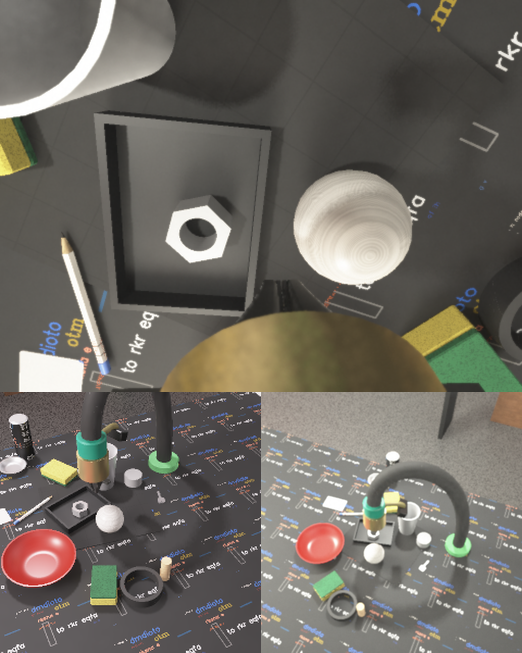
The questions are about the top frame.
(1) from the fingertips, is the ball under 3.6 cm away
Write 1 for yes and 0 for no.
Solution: 0
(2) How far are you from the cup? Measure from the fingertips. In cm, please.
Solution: Approximately 16.7 cm.
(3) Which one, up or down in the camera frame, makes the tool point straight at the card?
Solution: Down.
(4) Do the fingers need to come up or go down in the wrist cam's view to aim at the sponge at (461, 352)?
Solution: Down in the wrist-cam view.
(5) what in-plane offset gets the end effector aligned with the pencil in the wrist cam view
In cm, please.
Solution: Translate 14.5 cm to the left and 8.1 cm down.
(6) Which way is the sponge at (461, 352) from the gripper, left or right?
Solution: For the sponge at (461, 352), it's right.
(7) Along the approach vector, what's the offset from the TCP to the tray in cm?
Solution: 9.0 cm forward.
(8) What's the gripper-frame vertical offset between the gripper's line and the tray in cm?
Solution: 0.9 cm up in the wrist view.
